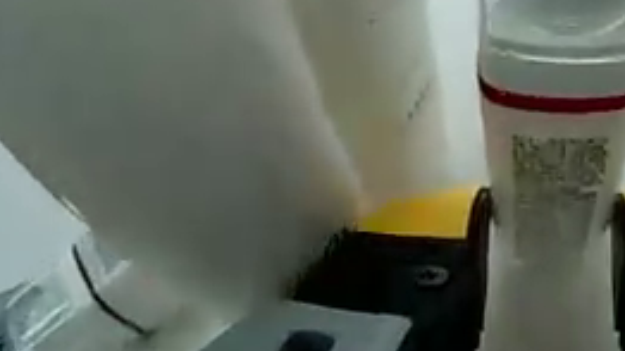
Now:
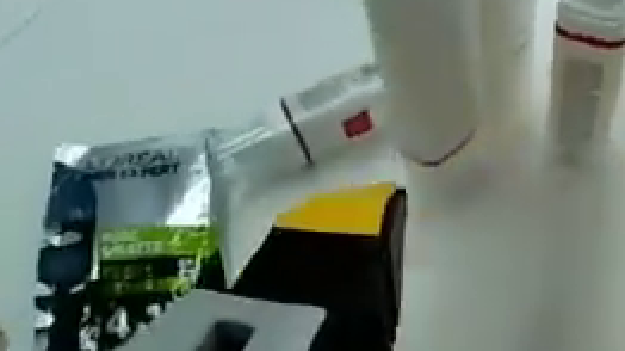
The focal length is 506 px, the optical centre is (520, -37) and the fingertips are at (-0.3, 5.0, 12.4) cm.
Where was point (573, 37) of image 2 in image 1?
[539, 104]
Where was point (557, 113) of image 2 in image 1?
[512, 215]
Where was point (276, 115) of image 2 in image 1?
[76, 284]
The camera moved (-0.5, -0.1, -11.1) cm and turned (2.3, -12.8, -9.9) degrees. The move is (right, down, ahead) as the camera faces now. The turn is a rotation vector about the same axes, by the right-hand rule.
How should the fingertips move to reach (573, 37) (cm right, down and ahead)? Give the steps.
Same point in image 1: (539, 104)
Lens distortion: small
Corrected for the turn = (539, 104) rotated by (-2.3, 12.8, 9.9) degrees = (628, 142)
Shift in y = 142 - 37 = 105 px
Pixels from centre = 142 - (-37) = 179 px
Depth = (focal length * move down - pixels from centre * move ahead) / shift = (506 * (-0.1) - 179 * (-11.1)) / 105 = (-50.6 - (-1986.9)) / 105 = 1936.3 / 105 = 18.4 cm
Right of the camera = (x - centre x) * depth / focal length = (573 - 520) * 18.4 / 506 = 1.9 cm
Down from the camera = (y - centre y) * depth / focal length = (37 - (-37)) * 18.4 / 506 = 2.7 cm
From the fingertips = (right, down, depth) - fingertips = (1.9, 2.7, 18.4) - (-0.3, 5.0, 12.4) = (2.2, -2.3, 6.0) cm
If I closed now, would that point be between the fingertips? no
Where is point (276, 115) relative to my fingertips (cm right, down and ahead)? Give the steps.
Same point in image 1: (76, 284)
Lens distortion: too large to triangulate
Estimated depth ~ 21.3 cm
Right of the camera ~ -11.6 cm
Down from the camera ~ 7.2 cm
From the fingertips = (right, down, depth) - fingertips = (-11.6, 7.2, 21.3) - (-0.3, 5.0, 12.4) = (-11.3, 2.2, 8.9) cm
If I closed now, would that point be between the fingertips? no
